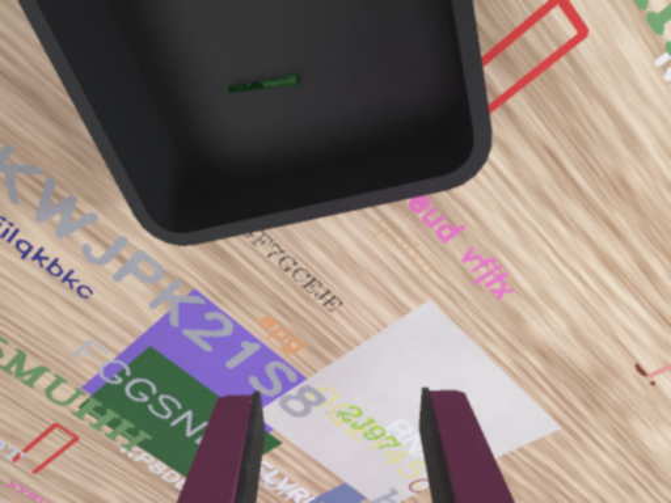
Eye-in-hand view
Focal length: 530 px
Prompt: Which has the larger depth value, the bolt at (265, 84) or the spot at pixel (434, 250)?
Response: spot at pixel (434, 250)

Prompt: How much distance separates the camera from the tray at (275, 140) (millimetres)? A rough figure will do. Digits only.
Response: 216

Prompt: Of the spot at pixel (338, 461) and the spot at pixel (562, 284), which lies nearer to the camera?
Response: spot at pixel (562, 284)

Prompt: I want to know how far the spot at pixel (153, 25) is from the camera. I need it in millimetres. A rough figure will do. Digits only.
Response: 197

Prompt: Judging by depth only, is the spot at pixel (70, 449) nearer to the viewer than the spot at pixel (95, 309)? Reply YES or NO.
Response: NO

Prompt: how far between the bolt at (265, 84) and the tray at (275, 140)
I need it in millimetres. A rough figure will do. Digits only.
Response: 24

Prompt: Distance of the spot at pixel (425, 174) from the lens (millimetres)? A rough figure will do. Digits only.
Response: 178

